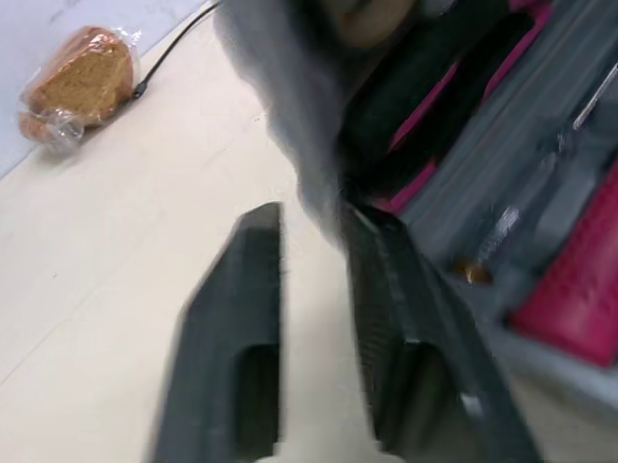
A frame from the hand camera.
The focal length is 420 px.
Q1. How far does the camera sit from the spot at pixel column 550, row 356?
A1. 11.3 centimetres

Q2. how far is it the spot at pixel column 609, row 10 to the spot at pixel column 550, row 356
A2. 13.1 centimetres

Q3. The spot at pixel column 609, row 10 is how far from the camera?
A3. 15.5 centimetres

